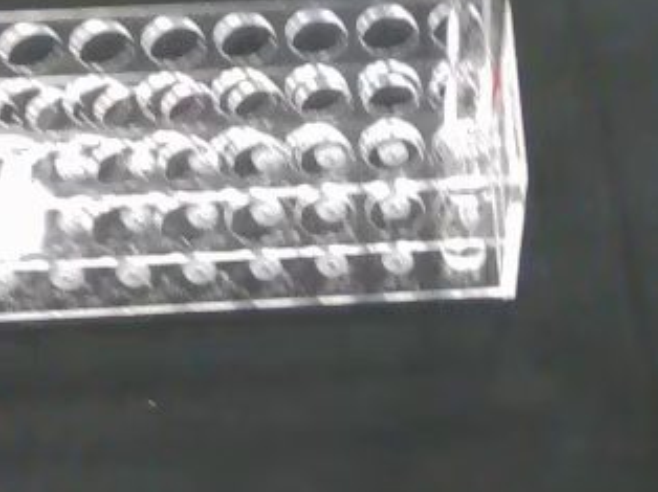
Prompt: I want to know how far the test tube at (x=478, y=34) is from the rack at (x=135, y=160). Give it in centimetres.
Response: About 13 centimetres, straight-line.

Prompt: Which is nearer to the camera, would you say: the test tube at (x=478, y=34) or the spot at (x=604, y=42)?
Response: Looks like the test tube at (x=478, y=34).

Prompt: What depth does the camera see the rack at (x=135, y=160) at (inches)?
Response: I'd say 18 inches.

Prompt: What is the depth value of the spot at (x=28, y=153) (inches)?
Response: The depth is 18 inches.

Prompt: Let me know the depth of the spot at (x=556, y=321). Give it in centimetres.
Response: Its depth is about 45 centimetres.

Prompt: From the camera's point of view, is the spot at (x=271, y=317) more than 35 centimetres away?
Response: Yes

